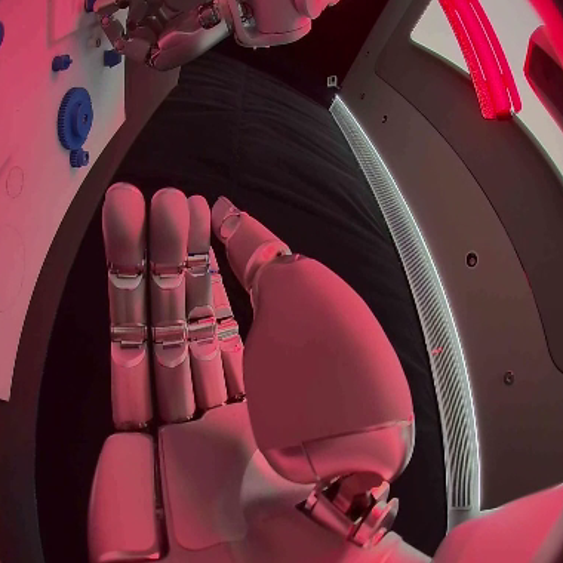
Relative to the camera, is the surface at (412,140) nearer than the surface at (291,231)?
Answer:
no
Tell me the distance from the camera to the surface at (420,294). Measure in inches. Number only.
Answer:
47.2
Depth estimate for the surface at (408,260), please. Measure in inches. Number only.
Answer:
52.3
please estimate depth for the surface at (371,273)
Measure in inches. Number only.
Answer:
43.9
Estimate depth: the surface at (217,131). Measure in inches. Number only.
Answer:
40.1
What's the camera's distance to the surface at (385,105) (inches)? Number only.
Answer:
65.0
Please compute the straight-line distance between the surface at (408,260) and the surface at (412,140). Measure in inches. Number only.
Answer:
34.4
